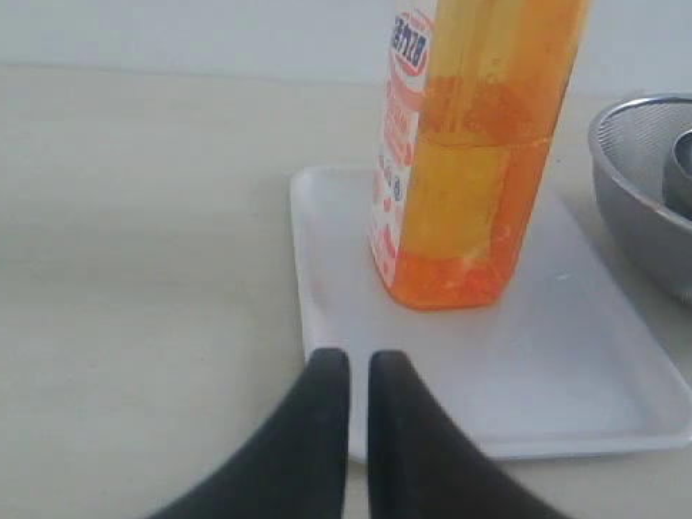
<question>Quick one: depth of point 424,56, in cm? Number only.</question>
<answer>33</answer>
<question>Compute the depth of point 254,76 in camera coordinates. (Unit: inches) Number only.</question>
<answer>26</answer>
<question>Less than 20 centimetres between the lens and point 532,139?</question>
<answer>no</answer>
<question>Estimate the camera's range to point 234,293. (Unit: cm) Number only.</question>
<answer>41</answer>
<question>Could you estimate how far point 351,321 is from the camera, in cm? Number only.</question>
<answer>40</answer>
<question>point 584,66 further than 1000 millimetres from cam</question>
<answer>no</answer>
